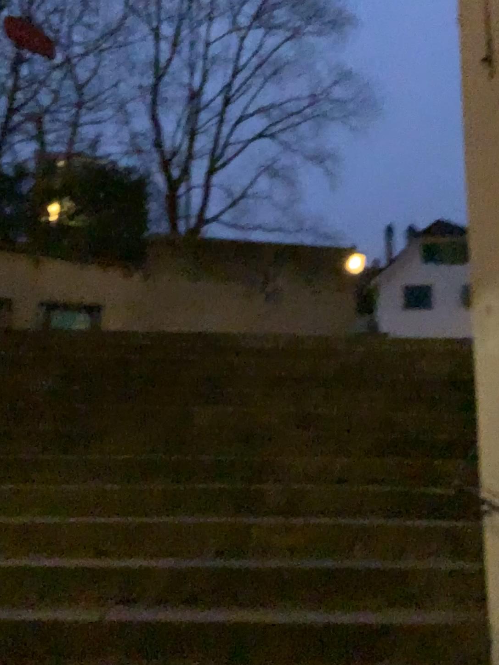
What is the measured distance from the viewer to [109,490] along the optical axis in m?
4.35

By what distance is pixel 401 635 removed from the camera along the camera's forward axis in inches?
130

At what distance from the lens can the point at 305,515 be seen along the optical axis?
13.7ft

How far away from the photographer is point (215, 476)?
4536mm

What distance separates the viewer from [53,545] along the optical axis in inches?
151

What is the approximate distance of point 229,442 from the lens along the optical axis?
5015 mm

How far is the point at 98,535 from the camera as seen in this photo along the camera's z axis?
3924 mm

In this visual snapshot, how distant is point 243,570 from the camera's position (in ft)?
12.2

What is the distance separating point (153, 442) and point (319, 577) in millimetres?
1674

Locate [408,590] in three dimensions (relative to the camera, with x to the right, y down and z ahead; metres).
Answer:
(0.76, 1.23, 3.57)

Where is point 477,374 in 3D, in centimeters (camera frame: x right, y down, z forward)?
(92, 17, 301)

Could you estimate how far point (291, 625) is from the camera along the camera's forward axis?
336 cm

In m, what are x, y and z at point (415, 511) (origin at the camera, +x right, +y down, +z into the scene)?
(0.94, 1.02, 4.24)
